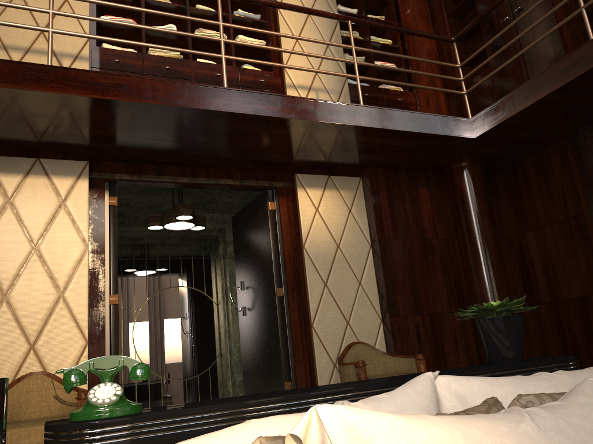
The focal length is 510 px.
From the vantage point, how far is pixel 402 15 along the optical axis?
507 centimetres

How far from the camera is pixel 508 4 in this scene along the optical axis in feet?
14.3

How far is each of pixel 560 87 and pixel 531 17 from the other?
1.27m

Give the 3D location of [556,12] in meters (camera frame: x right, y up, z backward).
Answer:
(1.99, 1.61, -3.94)

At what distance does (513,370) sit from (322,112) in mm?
2231

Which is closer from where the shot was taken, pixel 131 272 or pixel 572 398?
pixel 572 398

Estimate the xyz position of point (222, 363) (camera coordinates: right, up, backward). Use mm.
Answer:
(-760, -1446, -5244)

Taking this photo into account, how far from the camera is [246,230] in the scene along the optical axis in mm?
4366

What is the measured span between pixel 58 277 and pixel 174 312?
2190 millimetres

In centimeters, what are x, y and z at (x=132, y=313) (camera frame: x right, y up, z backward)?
(-161, -90, -506)

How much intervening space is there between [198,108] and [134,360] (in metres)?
2.06

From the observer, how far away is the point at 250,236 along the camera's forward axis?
430cm

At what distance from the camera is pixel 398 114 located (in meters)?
3.61

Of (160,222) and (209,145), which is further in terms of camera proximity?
(160,222)

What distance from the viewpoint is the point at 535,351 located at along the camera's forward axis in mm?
4275

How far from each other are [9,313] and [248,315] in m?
1.83

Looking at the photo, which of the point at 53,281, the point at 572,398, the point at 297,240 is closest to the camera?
the point at 572,398

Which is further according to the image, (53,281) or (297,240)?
(297,240)

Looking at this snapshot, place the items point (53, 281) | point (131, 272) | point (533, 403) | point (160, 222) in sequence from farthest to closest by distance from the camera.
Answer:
point (131, 272) → point (160, 222) → point (53, 281) → point (533, 403)

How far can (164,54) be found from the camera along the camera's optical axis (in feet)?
13.2

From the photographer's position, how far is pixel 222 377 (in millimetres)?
5236

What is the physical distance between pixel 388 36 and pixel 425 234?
87.8 inches

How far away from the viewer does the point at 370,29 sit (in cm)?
518
